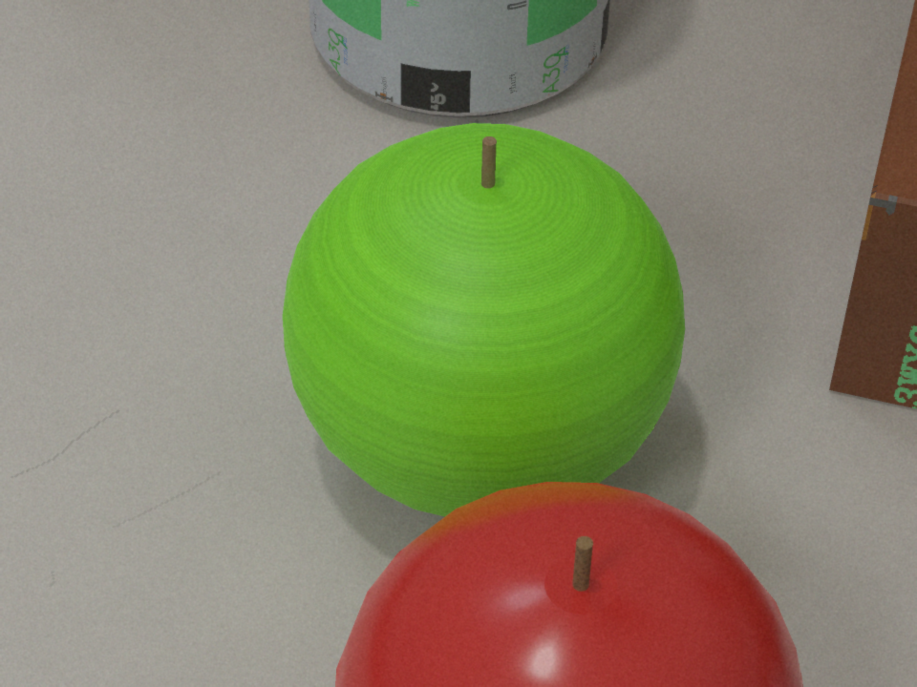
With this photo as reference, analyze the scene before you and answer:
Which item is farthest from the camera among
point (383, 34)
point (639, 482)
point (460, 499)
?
point (383, 34)

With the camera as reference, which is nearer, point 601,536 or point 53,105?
point 601,536

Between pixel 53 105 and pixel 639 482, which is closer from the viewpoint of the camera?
pixel 639 482

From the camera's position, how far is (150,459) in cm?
42.0

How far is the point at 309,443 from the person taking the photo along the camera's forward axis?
424 millimetres

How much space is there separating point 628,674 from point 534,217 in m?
0.10

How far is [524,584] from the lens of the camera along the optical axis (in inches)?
12.30

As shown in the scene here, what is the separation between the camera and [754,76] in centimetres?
50.7

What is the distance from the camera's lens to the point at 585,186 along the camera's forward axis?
1.239ft

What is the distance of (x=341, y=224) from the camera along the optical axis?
378 millimetres

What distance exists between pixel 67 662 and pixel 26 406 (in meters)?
0.07

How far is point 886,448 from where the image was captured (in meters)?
0.42

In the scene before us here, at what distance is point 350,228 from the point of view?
375 mm

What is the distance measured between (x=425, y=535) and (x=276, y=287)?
0.13 m

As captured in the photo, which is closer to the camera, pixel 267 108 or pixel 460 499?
pixel 460 499

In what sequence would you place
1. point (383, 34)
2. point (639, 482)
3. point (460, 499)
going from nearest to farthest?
point (460, 499) < point (639, 482) < point (383, 34)

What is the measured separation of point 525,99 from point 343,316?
0.14 m

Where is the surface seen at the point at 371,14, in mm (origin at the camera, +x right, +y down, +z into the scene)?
(-20, -76, 476)

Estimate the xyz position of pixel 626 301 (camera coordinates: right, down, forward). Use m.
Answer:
(0.030, -0.008, 0.370)

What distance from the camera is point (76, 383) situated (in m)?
0.43

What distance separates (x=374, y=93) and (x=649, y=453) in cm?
12.2

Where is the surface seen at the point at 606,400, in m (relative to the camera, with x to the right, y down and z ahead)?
(0.026, 0.010, 0.370)
